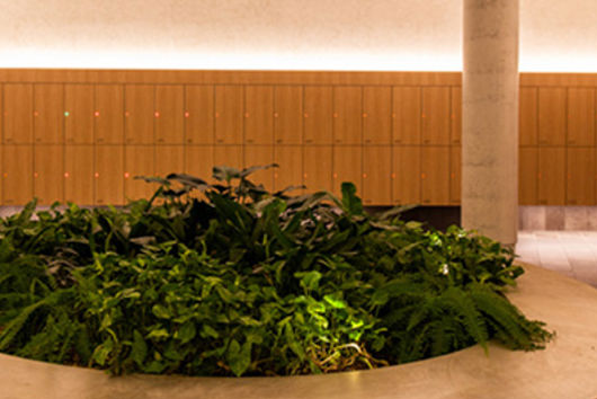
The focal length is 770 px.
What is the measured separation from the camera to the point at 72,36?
11510 mm

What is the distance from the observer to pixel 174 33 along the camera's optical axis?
1184cm

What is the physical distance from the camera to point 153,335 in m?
3.51

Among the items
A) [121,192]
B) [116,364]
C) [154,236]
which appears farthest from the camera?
[121,192]

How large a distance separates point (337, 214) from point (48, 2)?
25.4 feet

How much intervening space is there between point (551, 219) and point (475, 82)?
15.8 feet

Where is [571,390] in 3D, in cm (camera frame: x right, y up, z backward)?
(112, -80, -354)

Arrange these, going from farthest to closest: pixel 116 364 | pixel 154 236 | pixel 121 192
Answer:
pixel 121 192
pixel 154 236
pixel 116 364

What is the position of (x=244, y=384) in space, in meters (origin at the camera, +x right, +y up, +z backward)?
(-0.24, -0.80, -3.42)

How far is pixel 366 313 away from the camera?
416 centimetres

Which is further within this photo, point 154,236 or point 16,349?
point 154,236

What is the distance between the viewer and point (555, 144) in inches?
484

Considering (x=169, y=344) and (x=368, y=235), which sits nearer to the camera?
(x=169, y=344)

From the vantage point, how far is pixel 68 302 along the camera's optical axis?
13.3 ft

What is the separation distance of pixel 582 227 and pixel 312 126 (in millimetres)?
4575

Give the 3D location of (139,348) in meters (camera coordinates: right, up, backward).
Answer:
(-0.73, -0.68, -3.51)

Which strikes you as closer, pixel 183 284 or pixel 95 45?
pixel 183 284

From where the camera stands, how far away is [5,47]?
1128 centimetres

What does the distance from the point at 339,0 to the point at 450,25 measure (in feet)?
5.76

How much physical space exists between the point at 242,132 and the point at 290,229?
6561mm

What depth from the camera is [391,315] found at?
4250mm

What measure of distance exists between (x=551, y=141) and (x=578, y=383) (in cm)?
914

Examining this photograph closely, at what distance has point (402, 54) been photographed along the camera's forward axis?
491 inches
